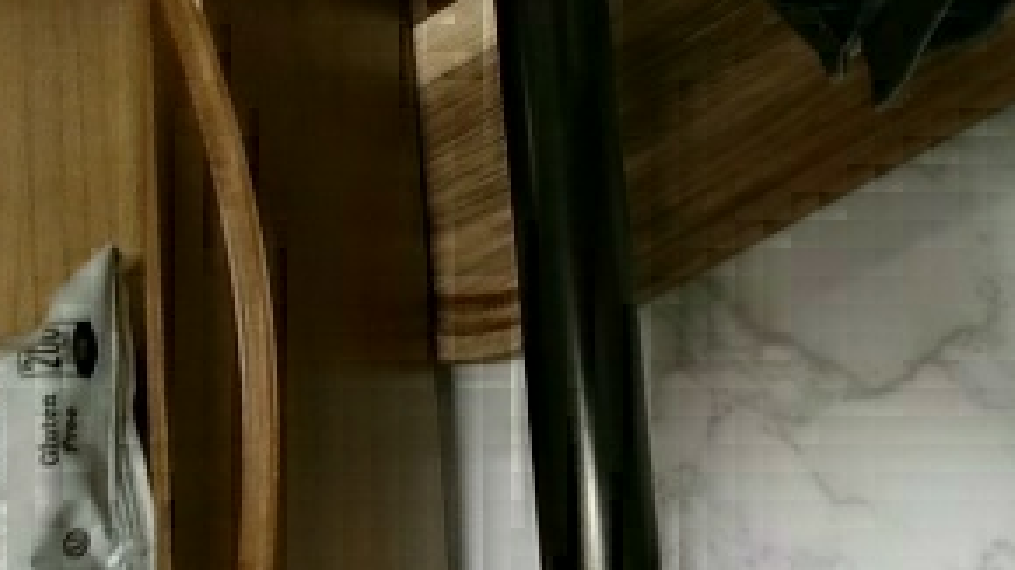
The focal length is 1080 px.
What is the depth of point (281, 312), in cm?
19.4
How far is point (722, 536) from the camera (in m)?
0.267
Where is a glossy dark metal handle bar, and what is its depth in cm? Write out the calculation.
Location: (582, 347)
Edges: (522, 280), (626, 272)
Apparent size = √((626 - 522)² + (280 - 272)²) = 104 px
Actual size ≈ 1.9 cm
Distance from the camera = focal length × actual size / apparent size = 1080 × 1.9 / 104 = 19.7 cm
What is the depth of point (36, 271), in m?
0.271
